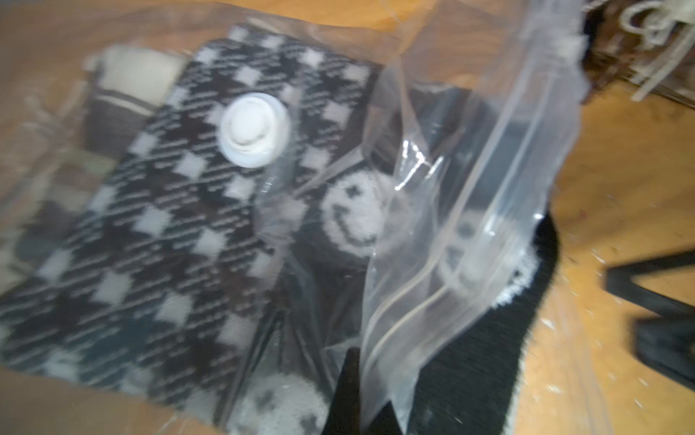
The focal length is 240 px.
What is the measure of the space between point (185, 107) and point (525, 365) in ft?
1.190

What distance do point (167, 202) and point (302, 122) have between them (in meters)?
0.120

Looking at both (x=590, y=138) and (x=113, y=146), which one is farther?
(x=590, y=138)

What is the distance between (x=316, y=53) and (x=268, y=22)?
0.079 metres

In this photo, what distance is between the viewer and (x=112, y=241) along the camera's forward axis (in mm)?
178

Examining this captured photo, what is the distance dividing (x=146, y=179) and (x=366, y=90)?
7.66 inches

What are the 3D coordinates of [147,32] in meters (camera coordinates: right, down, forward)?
(-0.210, -0.178, 0.250)

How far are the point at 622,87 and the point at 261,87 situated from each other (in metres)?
0.394

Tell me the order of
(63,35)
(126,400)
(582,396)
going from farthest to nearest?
(63,35), (582,396), (126,400)

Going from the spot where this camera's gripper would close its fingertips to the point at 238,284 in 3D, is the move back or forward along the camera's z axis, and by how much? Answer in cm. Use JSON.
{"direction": "forward", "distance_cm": 7.8}

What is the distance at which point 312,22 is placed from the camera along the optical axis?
0.265 metres

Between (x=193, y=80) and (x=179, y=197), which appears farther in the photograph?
(x=193, y=80)

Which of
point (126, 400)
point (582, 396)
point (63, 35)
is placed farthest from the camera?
point (63, 35)

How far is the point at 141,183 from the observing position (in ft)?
0.632

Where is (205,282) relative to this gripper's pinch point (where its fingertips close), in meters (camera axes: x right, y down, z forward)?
(-0.104, -0.007, 0.078)

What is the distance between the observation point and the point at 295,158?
19.3 centimetres

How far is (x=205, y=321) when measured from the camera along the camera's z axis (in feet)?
0.556

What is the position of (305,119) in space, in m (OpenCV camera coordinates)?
(-0.038, -0.076, 0.203)

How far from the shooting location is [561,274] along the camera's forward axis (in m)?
0.227

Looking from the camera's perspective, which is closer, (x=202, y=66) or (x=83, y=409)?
(x=83, y=409)

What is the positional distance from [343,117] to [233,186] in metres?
0.103

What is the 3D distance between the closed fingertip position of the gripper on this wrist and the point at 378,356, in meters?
0.013

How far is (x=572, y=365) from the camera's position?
0.691ft

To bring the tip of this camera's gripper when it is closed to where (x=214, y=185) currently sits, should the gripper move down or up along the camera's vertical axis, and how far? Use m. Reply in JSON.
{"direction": "up", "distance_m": 0.074}

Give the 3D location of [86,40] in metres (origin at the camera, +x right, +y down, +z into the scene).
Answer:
(-0.269, -0.168, 0.246)

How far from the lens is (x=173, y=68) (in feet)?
0.769

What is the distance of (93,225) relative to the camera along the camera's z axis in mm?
181
